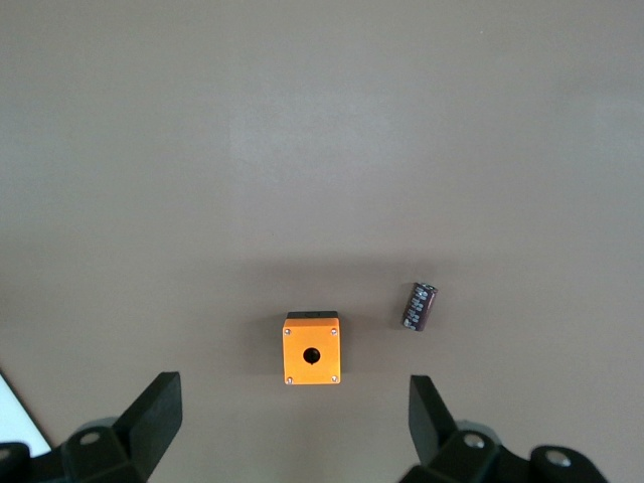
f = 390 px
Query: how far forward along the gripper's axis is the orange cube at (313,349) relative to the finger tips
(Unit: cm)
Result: 33.3 centimetres
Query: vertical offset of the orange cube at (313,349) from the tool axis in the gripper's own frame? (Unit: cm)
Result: down by 11.9 centimetres
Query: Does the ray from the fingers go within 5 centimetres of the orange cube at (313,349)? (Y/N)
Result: N
